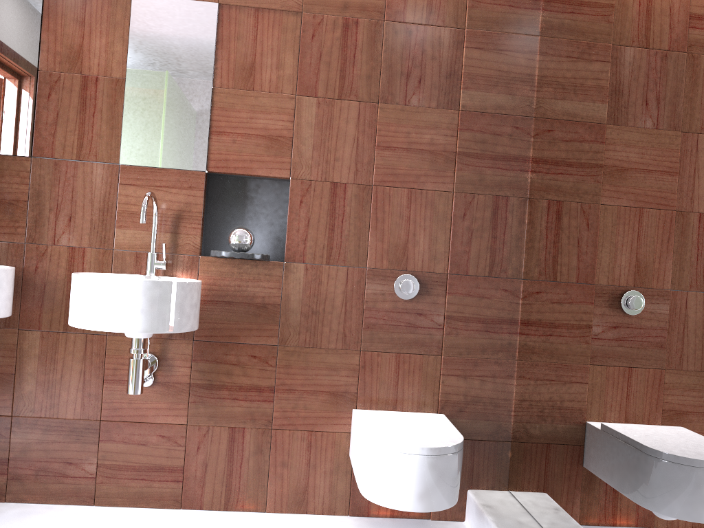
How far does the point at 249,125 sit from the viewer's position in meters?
2.31

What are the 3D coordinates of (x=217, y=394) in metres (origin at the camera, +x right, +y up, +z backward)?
(-0.51, -0.49, -2.29)

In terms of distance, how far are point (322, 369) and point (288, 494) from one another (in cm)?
49

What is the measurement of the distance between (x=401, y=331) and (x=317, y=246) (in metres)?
0.46

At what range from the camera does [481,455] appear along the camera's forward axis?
2365mm

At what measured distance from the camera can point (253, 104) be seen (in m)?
2.31

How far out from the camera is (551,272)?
2.11m

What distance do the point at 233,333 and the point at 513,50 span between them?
154cm

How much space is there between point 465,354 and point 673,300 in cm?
103

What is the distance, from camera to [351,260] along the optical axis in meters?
2.34

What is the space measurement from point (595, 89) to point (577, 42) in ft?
0.84

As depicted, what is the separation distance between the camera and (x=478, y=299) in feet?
7.76

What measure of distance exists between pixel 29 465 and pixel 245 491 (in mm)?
791

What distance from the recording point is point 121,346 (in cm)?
227

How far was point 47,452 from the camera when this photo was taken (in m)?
2.24

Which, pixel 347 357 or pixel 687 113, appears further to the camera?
pixel 347 357

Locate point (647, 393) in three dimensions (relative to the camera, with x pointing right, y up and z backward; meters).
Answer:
(0.72, -0.32, -1.49)

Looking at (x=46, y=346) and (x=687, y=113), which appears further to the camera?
(x=46, y=346)

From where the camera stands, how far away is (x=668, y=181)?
4.80 feet

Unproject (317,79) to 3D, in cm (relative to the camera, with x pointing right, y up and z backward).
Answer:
(-13, 70, -233)
